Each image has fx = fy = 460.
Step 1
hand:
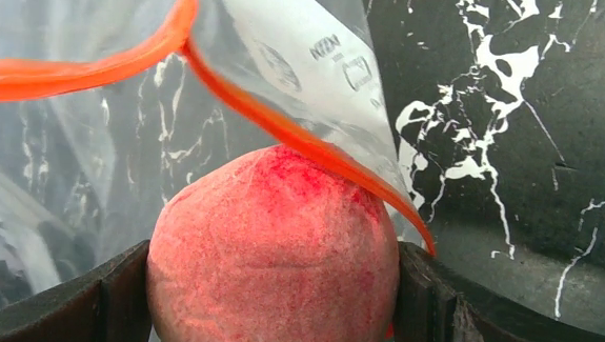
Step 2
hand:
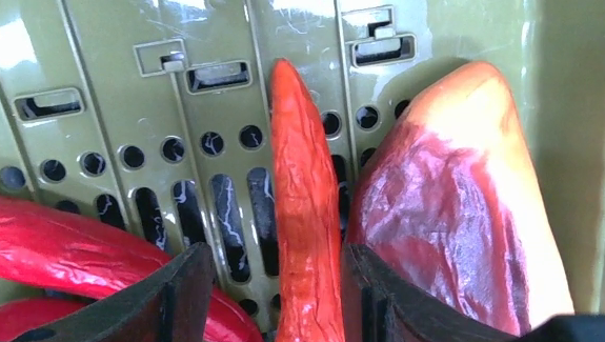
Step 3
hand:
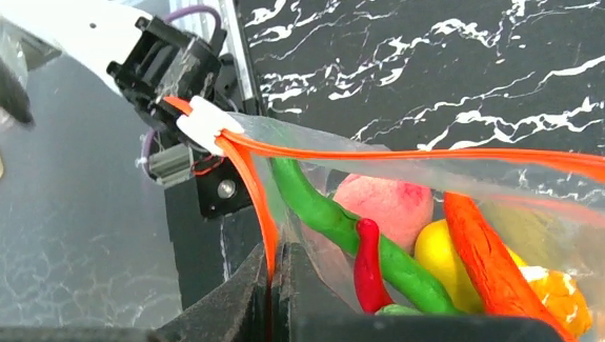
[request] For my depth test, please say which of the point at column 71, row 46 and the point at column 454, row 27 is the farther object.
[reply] point at column 454, row 27
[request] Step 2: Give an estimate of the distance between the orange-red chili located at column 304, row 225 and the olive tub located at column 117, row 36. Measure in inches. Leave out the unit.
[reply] 3.8
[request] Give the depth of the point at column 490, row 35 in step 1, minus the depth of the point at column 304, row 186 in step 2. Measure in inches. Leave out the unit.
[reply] 1.8
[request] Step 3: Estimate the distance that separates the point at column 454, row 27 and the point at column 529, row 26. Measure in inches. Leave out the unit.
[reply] 2.7
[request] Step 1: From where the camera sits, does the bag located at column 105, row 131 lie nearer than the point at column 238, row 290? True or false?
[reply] false
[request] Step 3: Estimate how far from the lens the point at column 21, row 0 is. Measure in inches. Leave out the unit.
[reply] 14.8
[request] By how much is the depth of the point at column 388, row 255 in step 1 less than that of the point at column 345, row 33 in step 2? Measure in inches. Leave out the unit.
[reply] 2.2
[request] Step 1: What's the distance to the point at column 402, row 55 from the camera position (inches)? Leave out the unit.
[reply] 9.4
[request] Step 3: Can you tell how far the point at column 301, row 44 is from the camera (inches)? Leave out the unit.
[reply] 20.4
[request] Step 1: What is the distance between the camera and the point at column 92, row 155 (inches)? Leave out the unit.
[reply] 17.3
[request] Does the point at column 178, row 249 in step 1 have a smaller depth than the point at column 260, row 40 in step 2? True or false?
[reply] true
